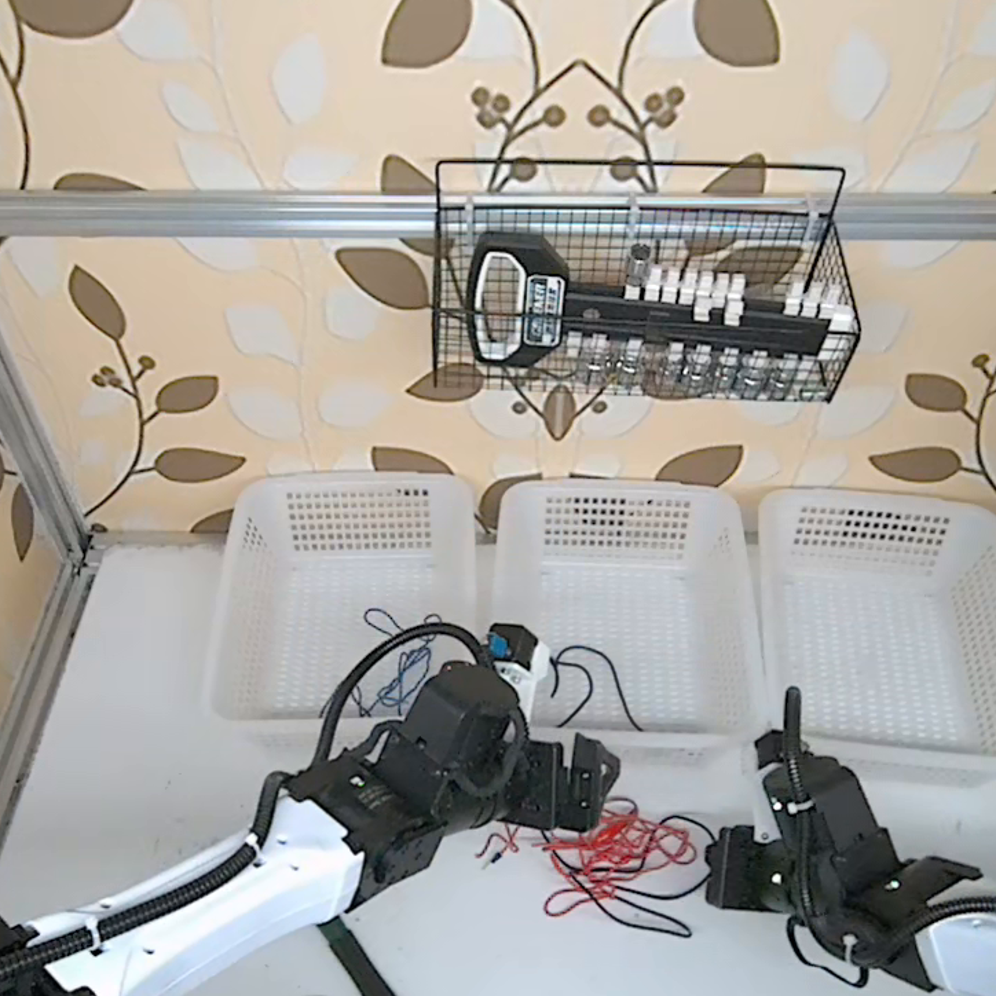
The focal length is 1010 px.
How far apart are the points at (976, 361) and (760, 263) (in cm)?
29.0
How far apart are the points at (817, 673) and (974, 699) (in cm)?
15.7
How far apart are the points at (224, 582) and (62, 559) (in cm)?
33.4
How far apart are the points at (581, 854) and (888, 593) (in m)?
0.503
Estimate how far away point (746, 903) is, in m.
0.813
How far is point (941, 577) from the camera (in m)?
1.145
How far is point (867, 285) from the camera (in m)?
1.007
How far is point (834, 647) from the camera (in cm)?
112.4
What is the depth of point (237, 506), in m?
1.129
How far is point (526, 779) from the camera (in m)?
0.735
